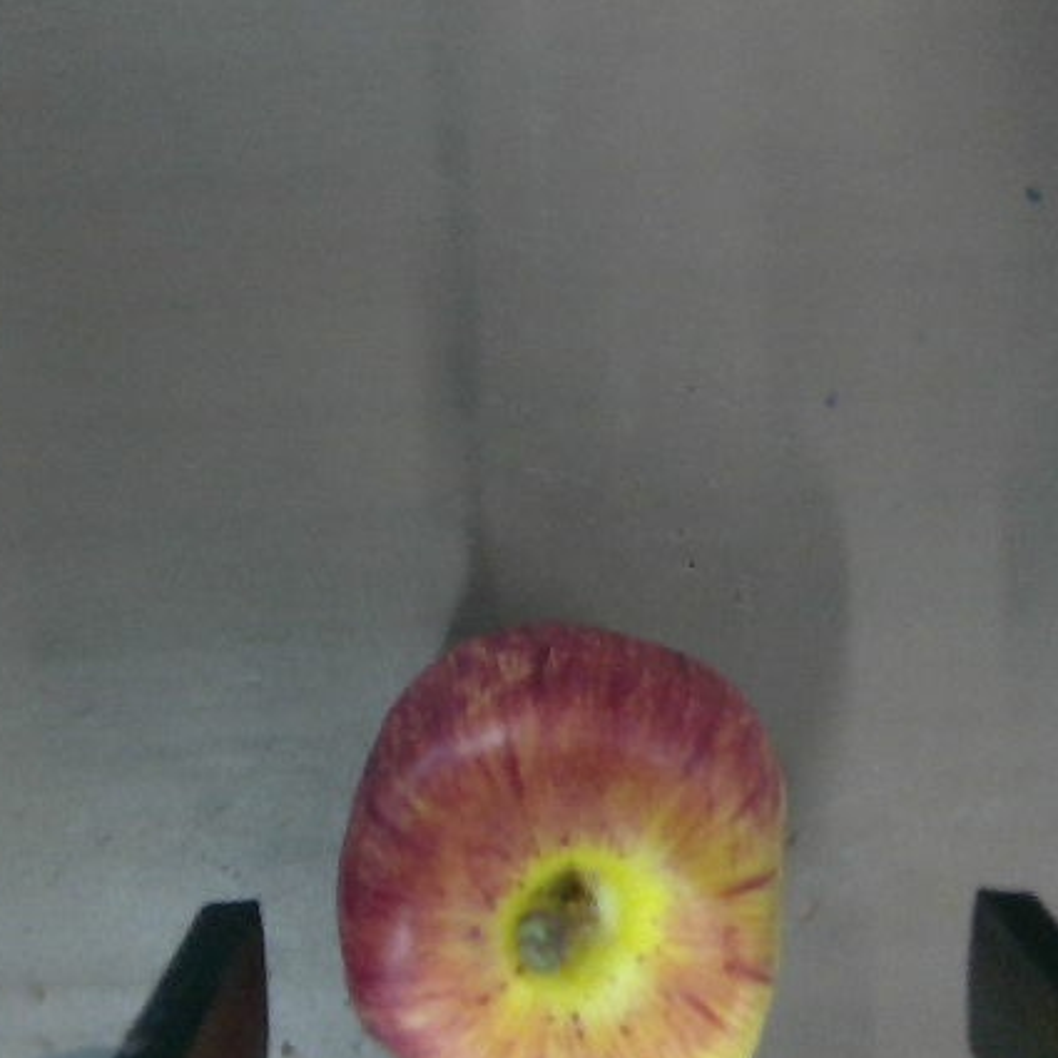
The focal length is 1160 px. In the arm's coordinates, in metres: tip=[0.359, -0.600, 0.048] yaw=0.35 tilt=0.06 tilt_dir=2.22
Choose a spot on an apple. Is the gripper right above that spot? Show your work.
Apple: at (561, 870)
Going straight down, the gripper lands at: (611, 927)
Error right in the picture: about -0.006 m
Error up in the picture: about 0.012 m
Picture right, in the arm's axes = (cos(yaw), sin(yaw)) = (cos(0.35), sin(0.35)) = (0.939, 0.343)
Picture up, in the arm's axes = (-sin(yaw), cos(yaw)) = (-0.343, 0.939)
Move = error right * picture right + error up * picture up = -0.006 * (0.939, 0.343) + 0.012 * (-0.343, 0.939) = (-0.010, 0.009) m
New position = tip + move = (0.359, -0.600) + (-0.010, 0.009) = (0.349, -0.591) m
Length of the move = sqrt((-0.010)^2 + 0.009^2) = 0.013 m
Lined up (within 0.02 m)? 0.013 < 0.02, so yes
